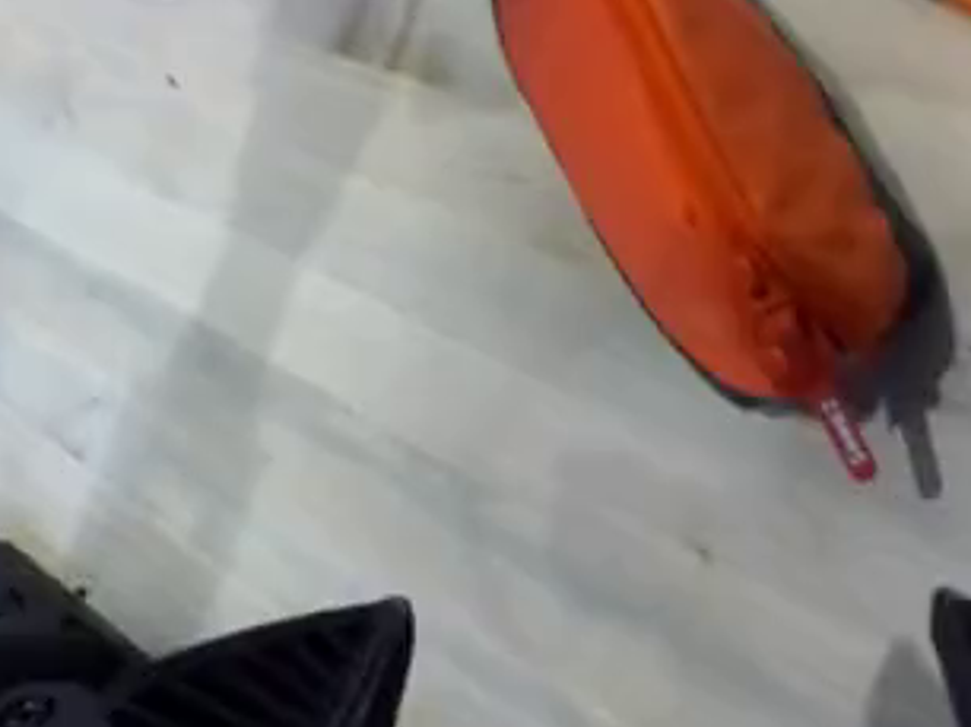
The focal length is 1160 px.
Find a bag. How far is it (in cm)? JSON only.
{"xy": [718, 173], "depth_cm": 30.6}
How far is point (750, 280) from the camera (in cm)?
30.6
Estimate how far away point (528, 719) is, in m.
0.43
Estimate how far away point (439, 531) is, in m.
0.46
